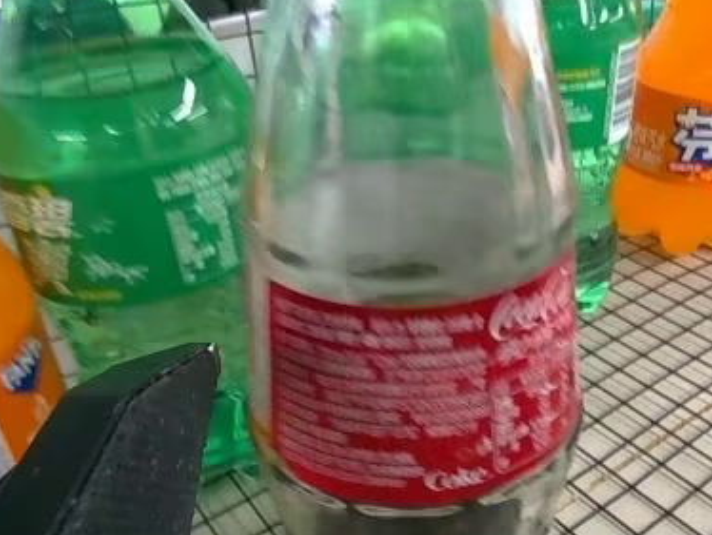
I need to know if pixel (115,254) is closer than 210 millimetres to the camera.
Yes.
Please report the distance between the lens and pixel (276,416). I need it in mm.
Around 107 millimetres.
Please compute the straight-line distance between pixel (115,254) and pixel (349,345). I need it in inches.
Around 3.3 inches.
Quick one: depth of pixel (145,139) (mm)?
Around 157 millimetres.
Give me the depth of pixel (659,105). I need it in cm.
Around 28.0 centimetres.
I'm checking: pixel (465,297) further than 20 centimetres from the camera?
No.
